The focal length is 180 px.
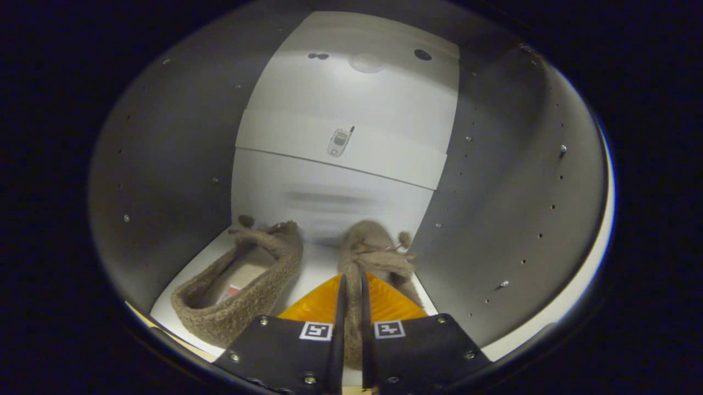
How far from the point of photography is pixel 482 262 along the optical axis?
0.499 feet

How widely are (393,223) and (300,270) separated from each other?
177 mm

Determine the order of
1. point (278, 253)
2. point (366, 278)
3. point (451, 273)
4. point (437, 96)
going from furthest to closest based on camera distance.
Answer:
point (437, 96) > point (451, 273) > point (278, 253) > point (366, 278)

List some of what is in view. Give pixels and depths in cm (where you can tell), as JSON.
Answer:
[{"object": "shelf floor", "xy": [316, 274], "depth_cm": 22.9}, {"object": "shoe cabinet", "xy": [165, 181]}]

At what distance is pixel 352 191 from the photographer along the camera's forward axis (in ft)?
0.921

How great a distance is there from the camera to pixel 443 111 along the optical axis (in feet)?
0.810

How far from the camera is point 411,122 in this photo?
0.827 ft

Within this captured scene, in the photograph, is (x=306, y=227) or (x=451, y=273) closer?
(x=451, y=273)

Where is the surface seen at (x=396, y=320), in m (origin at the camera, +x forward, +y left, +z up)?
(0.075, -0.021, -0.070)

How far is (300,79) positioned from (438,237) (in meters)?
0.361

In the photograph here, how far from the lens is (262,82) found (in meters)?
0.199

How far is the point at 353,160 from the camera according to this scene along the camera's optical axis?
26.5cm

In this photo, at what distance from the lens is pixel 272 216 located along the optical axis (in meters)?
0.283

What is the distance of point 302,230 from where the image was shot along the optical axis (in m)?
0.296

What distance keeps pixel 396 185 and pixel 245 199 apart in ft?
0.836

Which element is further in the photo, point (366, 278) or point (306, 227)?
point (306, 227)

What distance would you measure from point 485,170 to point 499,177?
2.7 cm

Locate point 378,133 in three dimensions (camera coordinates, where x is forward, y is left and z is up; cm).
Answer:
(25.5, -3.5, 12.5)
